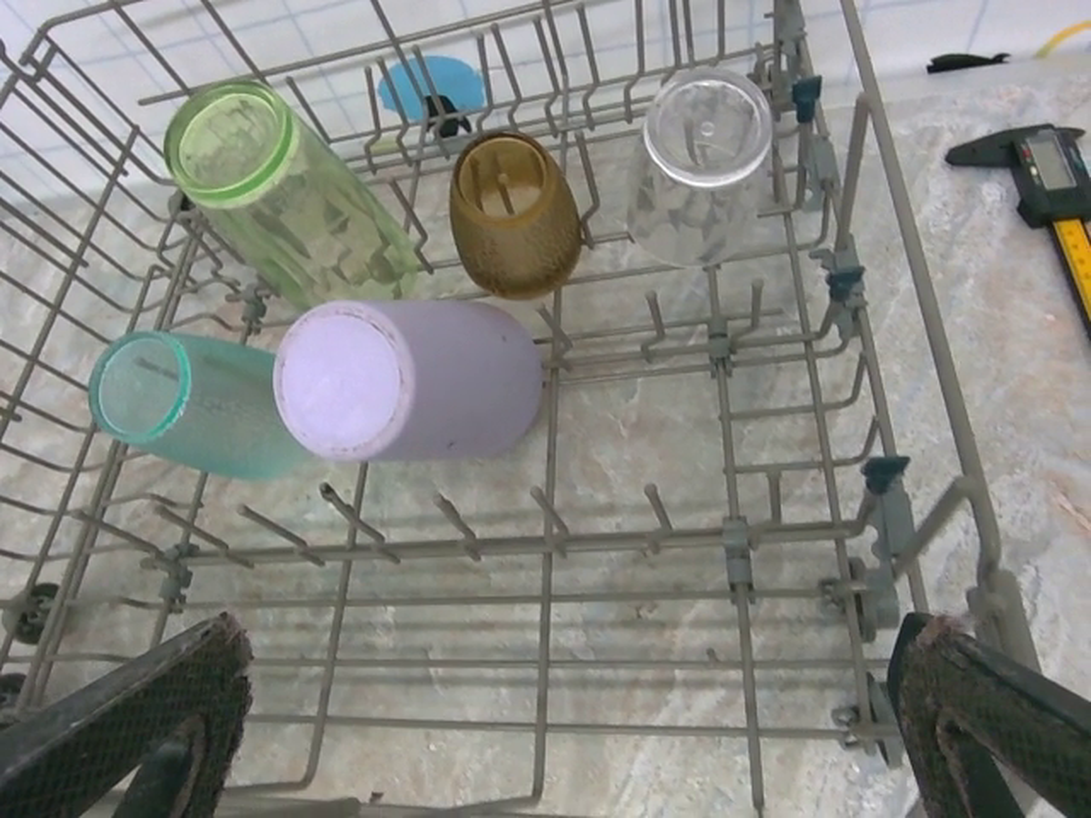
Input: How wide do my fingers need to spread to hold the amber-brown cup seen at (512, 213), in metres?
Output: 0.064 m
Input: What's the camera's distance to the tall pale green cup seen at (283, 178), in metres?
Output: 0.297 m
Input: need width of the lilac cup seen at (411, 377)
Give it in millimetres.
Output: 64 mm
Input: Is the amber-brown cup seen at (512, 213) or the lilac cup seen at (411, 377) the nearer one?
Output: The lilac cup
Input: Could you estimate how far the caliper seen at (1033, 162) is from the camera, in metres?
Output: 0.374 m
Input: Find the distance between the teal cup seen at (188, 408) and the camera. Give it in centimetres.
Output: 30.8 cm
